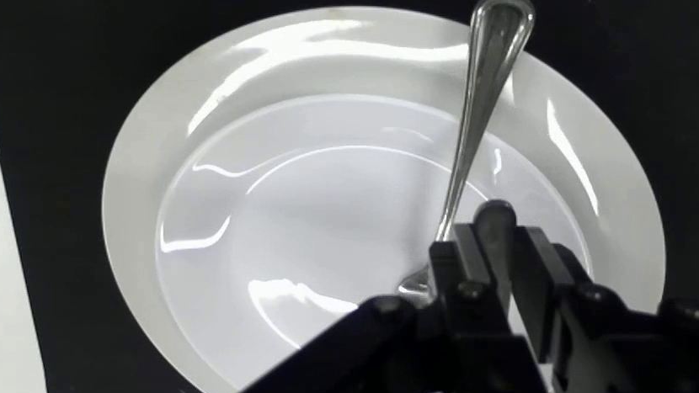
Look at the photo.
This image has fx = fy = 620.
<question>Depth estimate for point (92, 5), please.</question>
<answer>Roughly 10.0 in from the viewpoint.</answer>
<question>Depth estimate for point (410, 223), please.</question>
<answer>Roughly 10.4 in from the viewpoint.</answer>
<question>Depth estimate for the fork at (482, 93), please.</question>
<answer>Roughly 8.0 in from the viewpoint.</answer>
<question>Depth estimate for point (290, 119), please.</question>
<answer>Roughly 9.5 in from the viewpoint.</answer>
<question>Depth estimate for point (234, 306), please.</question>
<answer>Roughly 11.9 in from the viewpoint.</answer>
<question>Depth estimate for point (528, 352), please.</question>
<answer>Roughly 4.0 in from the viewpoint.</answer>
